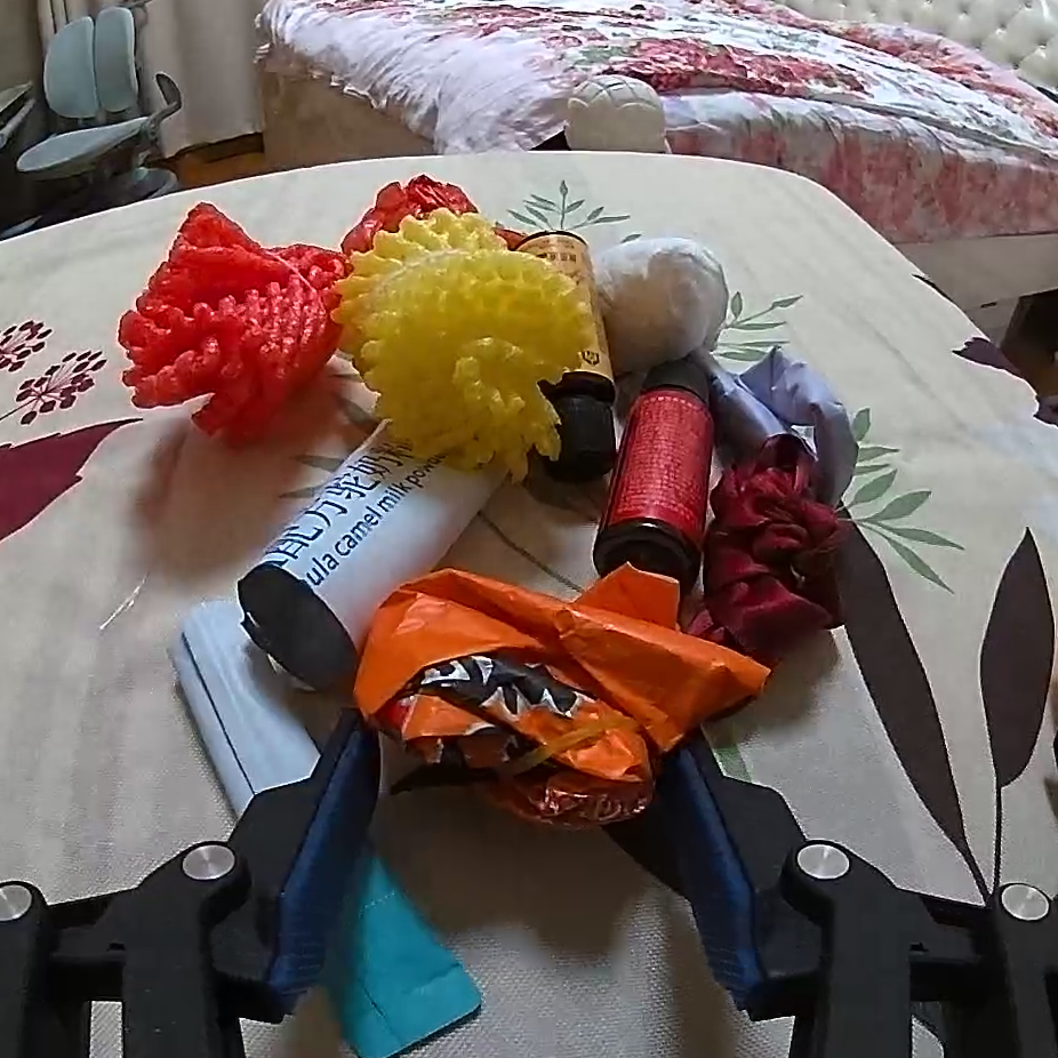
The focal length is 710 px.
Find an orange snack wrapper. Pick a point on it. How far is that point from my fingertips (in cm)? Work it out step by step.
Where the fingertips would meet: pixel (518, 738), depth ~ 13.1 cm
Orange snack wrapper: pixel (552, 695), depth ~ 10.4 cm
Forward = object depth - fingertip depth = 10.4 - 13.1 = -2.7 cm
Right of the fingertips ~ 0.5 cm
Down from the fingertips ~ -1.4 cm
Total distance = sqrt(forward**2 + right**2 + down**2) = sqrt((-2.7)**2 + 0.5**2 + (-1.4)**2) = 3.1 cm
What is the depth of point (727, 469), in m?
0.164
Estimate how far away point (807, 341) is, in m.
0.242
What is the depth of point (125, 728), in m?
0.133
